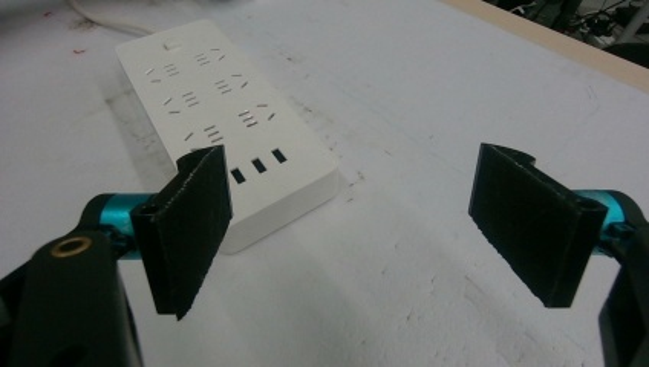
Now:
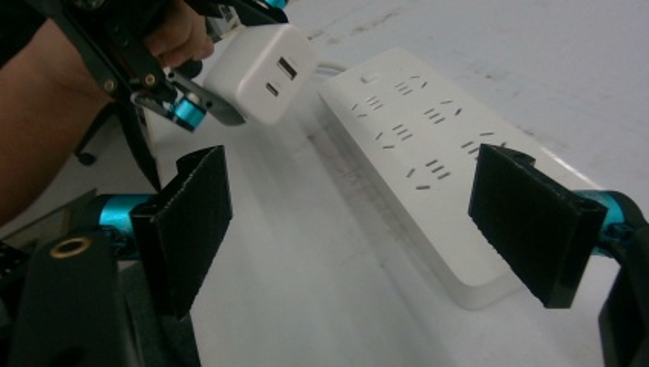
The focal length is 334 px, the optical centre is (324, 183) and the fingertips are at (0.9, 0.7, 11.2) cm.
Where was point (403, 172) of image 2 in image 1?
[182, 135]
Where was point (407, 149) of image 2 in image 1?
[191, 114]
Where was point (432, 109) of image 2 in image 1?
[222, 80]
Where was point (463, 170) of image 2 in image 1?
[234, 135]
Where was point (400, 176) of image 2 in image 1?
[178, 139]
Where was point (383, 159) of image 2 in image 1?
[167, 123]
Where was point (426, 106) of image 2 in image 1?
[218, 77]
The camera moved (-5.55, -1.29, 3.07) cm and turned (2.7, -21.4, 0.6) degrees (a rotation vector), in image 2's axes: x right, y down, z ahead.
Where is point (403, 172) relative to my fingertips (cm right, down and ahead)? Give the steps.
In image 1: (182, 135)
Lens distortion: small
Corrected for the turn = (182, 135) rotated by (-2.7, 21.4, -0.6) degrees = (314, 155)
Parallax in x = 314 − 403 = -89 px
Pixels from centre = 314 − 324 = -10 px
Depth = (focal length × move right − pixels from centre × move ahead) / parallax = (334 × (-5.55) − (-10) × 3.07) / (-89) = (-1853.7 − (-30.7)) / (-89) = -1823 / (-89) = 20.5 cm
Right of the camera = (x − centre x) × depth / focal length = (403 − 324) × 20.5 / 334 = 4.8 cm
Down from the camera = (y − centre y) × depth / focal length = (172 − 183) × 20.5 / 334 = -0.7 cm
From the fingertips = (right, down, depth) − fingertips = (4.8, -0.7, 20.5) − (0.9, 0.7, 11.2) = (3.9, -1.4, 9.3) cm
Between the fingers? no
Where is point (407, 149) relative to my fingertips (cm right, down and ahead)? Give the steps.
In image 1: (191, 114)
Lens distortion: small
Corrected for the turn = (191, 114) rotated by (-2.7, 21.4, -0.6) degrees = (322, 135)
Parallax in x = 322 − 407 = -85 px
Pixels from centre = 322 − 324 = -2 px
Depth = (focal length × move right − pixels from centre × move ahead) / parallax = (334 × (-5.55) − (-2) × 3.07) / (-85) = (-1853.7 − (-6.14)) / (-85) = -1847.56 / (-85) = 21.7 cm
Right of the camera = (x − centre x) × depth / focal length = (407 − 324) × 21.7 / 334 = 5.4 cm
Down from the camera = (y − centre y) × depth / focal length = (149 − 183) × 21.7 / 334 = -2.2 cm
From the fingertips = (right, down, depth) − fingertips = (5.4, -2.2, 21.7) − (0.9, 0.7, 11.2) = (4.5, -2.9, 10.5) cm
Between the fingers? no
